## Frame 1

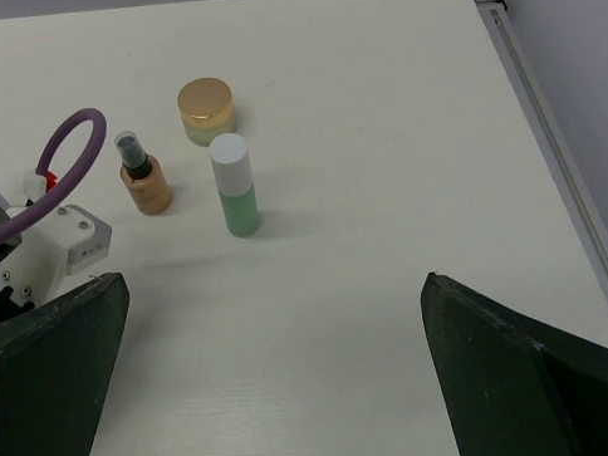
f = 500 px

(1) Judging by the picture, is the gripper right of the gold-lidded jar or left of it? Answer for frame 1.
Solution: right
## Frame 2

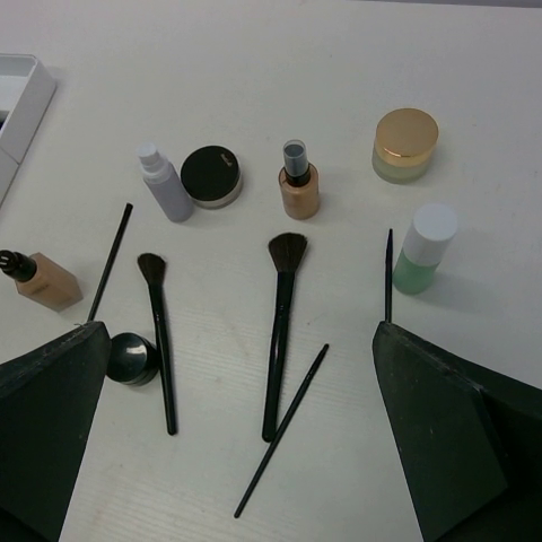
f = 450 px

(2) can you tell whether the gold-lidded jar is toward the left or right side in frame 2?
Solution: right
